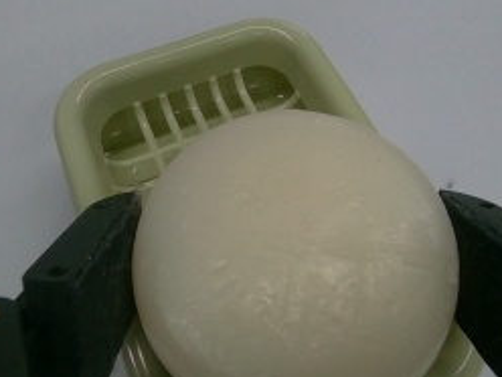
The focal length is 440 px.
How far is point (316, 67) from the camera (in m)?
0.136
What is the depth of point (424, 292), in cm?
7.4
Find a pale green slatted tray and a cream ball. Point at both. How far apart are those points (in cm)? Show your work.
Pale green slatted tray: pixel (249, 67), depth ~ 14.9 cm
Cream ball: pixel (294, 252), depth ~ 7.3 cm
Gap in the image plane ~ 5.3 cm
Depth gap = 14.9 - 7.3 = 7.6 cm
Distance = sqrt(gap in the image plane**2 + depth gap**2) = sqrt(5.3**2 + 7.6**2) = 9.3 cm
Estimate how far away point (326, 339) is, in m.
0.069
